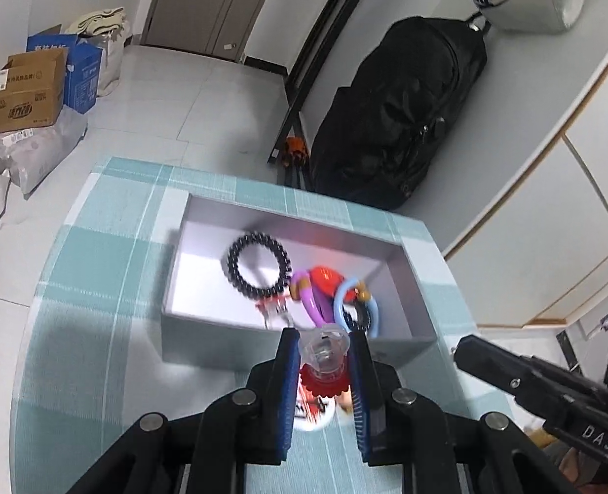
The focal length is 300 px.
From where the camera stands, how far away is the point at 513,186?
39.2 cm

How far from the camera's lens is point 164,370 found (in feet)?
0.553

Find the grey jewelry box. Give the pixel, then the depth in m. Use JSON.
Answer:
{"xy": [204, 338], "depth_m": 0.151}

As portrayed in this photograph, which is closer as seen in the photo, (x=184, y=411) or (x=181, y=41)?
(x=184, y=411)

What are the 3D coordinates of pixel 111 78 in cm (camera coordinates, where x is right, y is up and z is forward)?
(-95.9, 84.7, 111.3)

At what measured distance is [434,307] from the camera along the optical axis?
1.034 ft

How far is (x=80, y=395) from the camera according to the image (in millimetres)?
130

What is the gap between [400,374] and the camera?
0.777 feet

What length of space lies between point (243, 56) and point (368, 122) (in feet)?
6.866

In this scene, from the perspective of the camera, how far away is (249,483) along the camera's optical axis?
13.8 cm

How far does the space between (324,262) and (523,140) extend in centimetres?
37.6

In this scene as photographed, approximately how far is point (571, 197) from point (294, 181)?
887 mm

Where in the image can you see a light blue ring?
(357, 303)

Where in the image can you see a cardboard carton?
(26, 96)

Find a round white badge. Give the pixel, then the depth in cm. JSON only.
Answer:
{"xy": [314, 415], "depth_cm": 18.0}

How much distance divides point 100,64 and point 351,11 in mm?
1029

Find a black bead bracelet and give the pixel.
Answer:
[257,269]

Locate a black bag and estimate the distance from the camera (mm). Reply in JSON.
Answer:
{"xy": [396, 111], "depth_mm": 452}

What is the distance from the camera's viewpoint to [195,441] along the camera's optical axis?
6.4 centimetres

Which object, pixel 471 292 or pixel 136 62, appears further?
pixel 136 62

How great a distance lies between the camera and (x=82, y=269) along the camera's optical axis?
0.184 m

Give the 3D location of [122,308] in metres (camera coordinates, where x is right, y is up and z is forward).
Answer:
(-0.128, -0.041, 0.182)

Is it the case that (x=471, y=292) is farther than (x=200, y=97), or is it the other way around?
(x=200, y=97)
